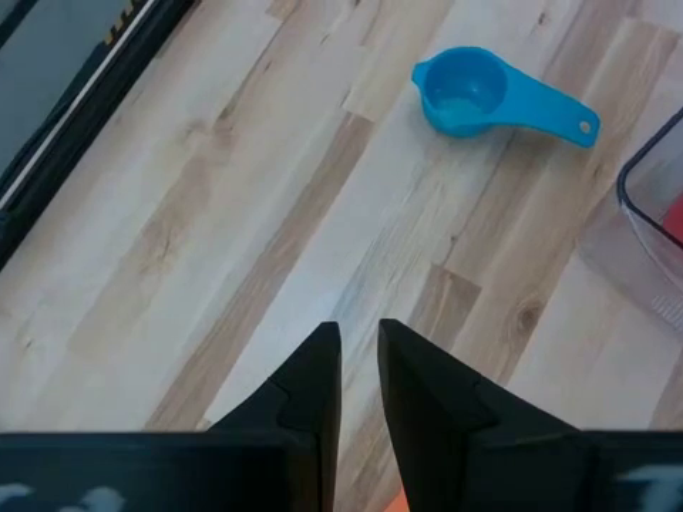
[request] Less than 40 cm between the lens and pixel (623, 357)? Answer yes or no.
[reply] yes
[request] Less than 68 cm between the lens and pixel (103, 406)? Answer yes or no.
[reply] yes
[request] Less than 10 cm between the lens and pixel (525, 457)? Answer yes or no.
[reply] yes
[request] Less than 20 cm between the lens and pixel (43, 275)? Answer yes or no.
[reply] no
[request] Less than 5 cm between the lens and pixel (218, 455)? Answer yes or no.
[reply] yes
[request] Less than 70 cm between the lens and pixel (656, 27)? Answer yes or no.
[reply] yes
